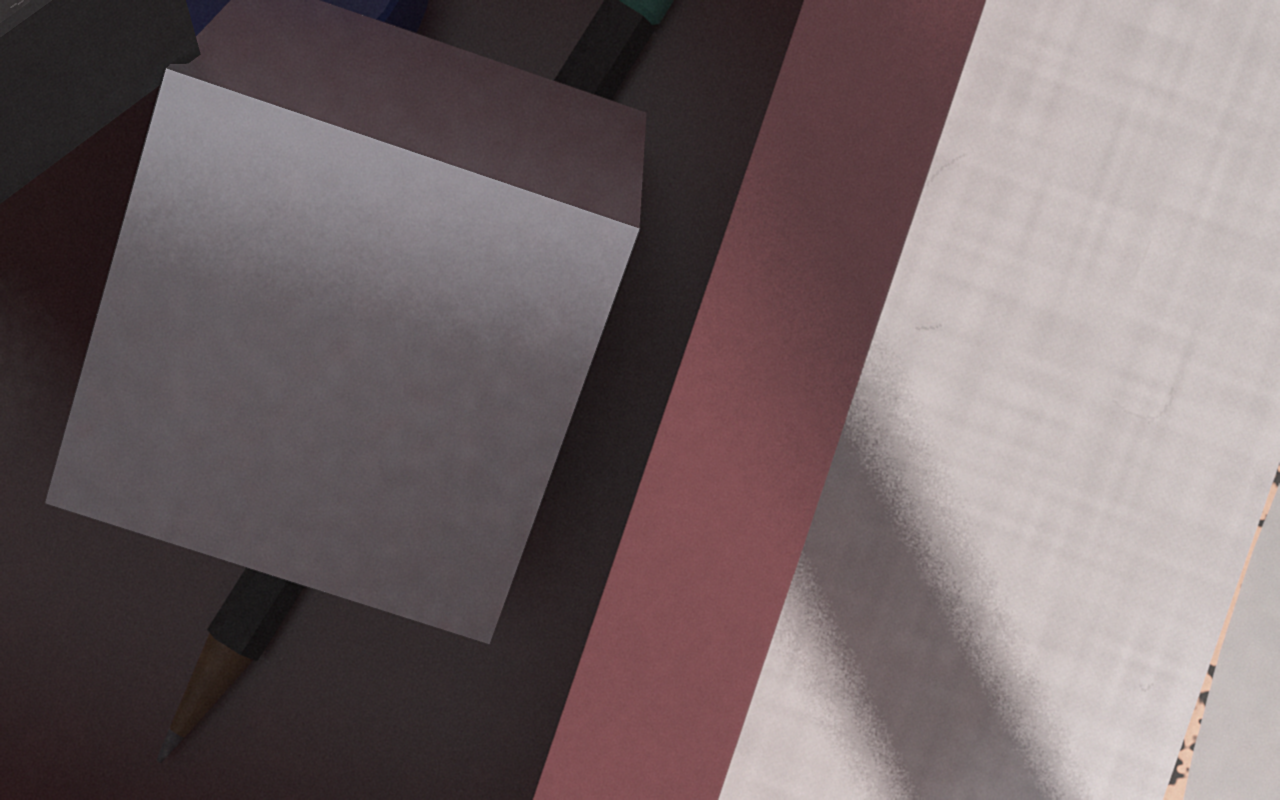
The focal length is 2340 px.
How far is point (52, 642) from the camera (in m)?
0.315
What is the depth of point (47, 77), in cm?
23.1
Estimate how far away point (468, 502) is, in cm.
26.0
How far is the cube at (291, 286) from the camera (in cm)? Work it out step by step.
Real size ≈ 5.2 cm
Endpoints: (121, 232), (584, 379)
Size in the image = √((584 − 121)² + (379 − 232)²) = 486 px
Distance = focal length × real size / size in the image = 2340 × 5.2 / 486 = 25.0 cm
